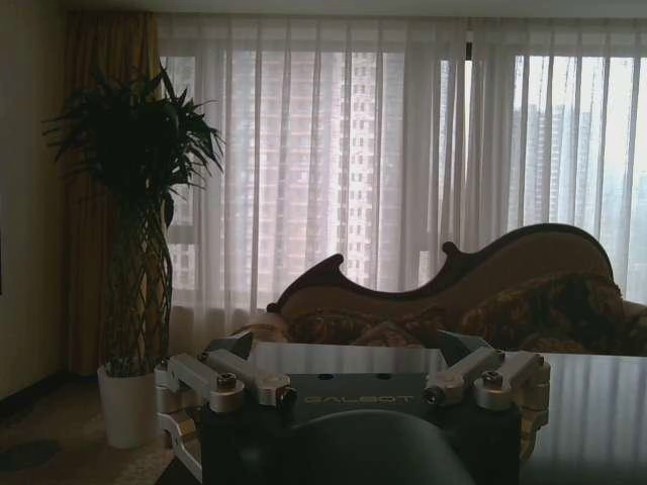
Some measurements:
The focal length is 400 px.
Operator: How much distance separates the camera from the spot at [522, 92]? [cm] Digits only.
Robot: 248.2
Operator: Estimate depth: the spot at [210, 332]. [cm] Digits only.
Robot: 255.5
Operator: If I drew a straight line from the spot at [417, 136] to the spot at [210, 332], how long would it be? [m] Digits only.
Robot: 1.809
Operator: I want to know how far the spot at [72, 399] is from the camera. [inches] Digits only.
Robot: 88.1
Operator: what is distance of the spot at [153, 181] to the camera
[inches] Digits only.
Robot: 70.9
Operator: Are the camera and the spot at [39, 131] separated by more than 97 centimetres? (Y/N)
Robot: Y
